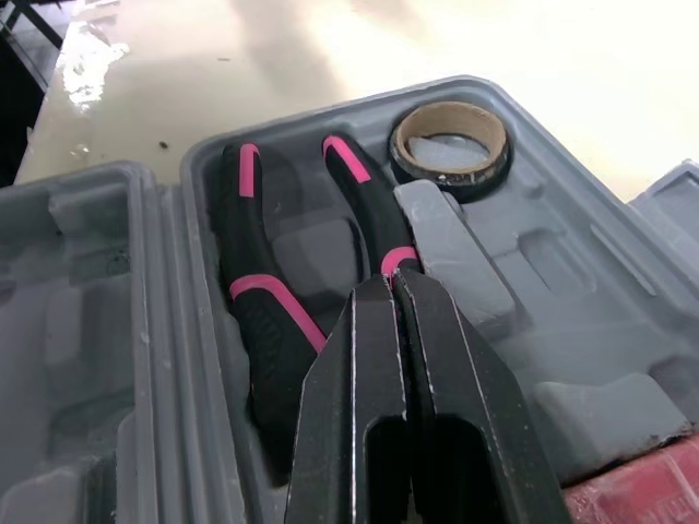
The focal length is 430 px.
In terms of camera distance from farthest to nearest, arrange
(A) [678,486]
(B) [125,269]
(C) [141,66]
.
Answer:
(C) [141,66] → (B) [125,269] → (A) [678,486]

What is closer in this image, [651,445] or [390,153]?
[651,445]

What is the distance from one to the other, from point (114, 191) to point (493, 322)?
0.117 meters

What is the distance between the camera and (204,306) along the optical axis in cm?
10.4

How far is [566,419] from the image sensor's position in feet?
0.276

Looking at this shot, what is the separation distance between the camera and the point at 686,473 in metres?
0.078

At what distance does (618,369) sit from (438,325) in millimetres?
59

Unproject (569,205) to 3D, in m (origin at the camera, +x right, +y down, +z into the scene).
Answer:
(0.065, -0.016, 0.124)

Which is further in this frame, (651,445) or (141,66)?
(141,66)

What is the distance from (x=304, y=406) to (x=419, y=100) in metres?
0.126

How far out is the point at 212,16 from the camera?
9.73 inches

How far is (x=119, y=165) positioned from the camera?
0.439 ft

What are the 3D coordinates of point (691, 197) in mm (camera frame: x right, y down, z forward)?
(94, -18, 114)

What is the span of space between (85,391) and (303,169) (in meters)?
0.093

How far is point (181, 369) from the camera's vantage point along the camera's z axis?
9.4cm

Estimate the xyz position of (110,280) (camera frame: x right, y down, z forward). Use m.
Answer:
(-0.071, 0.006, 0.128)

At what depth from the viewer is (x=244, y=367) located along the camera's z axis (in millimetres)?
97

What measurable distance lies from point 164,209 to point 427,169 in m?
0.081

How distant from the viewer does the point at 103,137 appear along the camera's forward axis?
7.38 inches

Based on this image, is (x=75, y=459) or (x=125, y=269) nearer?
(x=75, y=459)

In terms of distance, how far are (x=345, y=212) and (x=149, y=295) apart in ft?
0.211

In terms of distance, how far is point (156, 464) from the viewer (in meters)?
0.082

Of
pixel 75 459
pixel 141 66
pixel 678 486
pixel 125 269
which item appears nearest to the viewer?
pixel 678 486
